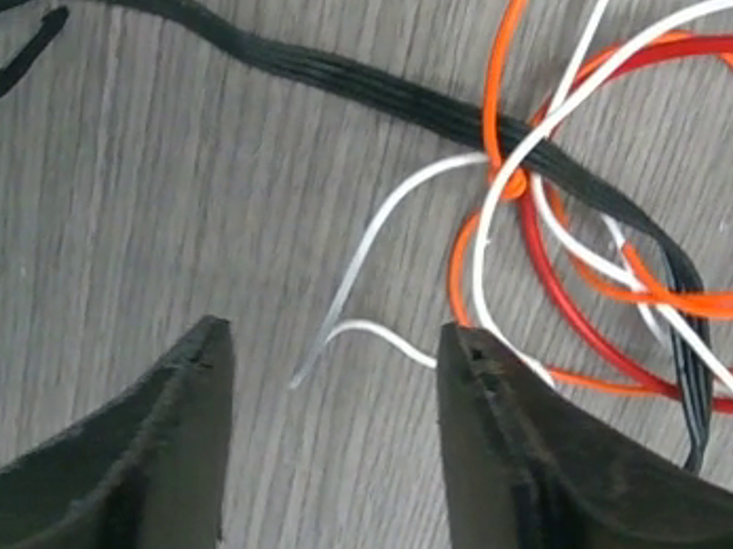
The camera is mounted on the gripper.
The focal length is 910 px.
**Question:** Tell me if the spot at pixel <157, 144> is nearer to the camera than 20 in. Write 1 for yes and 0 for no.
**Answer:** 1

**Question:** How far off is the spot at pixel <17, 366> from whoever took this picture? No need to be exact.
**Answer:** 8 in

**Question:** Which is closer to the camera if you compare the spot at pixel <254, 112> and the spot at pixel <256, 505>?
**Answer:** The spot at pixel <254, 112>

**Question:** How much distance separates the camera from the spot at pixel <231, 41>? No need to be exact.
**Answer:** 7 in

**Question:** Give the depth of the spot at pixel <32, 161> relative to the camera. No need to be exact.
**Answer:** 7 in

